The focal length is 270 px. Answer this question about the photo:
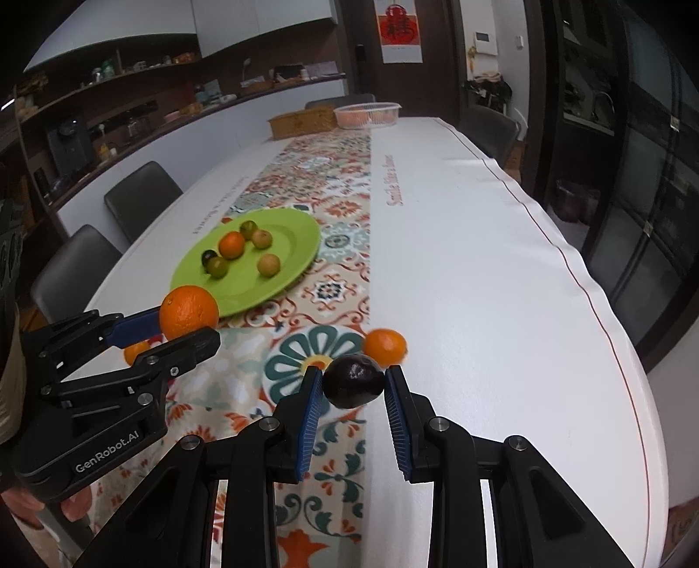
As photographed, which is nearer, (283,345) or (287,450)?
(287,450)

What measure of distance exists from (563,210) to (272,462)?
2.222 m

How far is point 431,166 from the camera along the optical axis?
50.5cm

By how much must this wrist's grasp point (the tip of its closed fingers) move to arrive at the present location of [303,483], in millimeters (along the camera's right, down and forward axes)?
(-37, 94, 28)

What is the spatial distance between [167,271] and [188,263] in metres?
0.080

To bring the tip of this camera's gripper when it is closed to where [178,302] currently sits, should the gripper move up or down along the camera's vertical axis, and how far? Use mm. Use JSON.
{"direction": "up", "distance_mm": 36}

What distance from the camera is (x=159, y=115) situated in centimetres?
121.4

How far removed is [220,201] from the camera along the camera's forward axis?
53.7 centimetres

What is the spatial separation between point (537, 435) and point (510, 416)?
30 mm

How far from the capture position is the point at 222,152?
150.2cm

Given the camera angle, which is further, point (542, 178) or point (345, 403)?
point (542, 178)

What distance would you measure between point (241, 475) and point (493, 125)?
80.9 centimetres

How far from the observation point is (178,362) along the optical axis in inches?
4.26

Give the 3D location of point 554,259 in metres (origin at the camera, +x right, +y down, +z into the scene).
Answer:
(0.259, -0.053, 0.274)

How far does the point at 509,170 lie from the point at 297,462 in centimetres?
210.4

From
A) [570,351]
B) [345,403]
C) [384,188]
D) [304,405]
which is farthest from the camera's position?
[384,188]

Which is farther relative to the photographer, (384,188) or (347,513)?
(384,188)

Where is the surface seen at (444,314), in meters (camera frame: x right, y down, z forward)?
(0.086, 0.013, 0.245)

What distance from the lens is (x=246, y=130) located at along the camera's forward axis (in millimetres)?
1650

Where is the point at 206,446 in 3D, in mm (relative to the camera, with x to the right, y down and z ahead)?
(-46, 45, 65)

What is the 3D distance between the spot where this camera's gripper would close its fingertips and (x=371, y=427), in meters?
0.079

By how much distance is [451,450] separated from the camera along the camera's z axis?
0.206ft

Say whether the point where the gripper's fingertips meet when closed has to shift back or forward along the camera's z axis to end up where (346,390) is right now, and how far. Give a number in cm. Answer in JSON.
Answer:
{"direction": "back", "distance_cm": 2.1}

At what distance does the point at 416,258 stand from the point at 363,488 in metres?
0.242

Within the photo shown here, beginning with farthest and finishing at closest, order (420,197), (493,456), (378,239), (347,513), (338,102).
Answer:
(338,102) → (420,197) → (378,239) → (347,513) → (493,456)

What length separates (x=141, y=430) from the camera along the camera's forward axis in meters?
0.068

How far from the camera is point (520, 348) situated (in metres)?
0.207
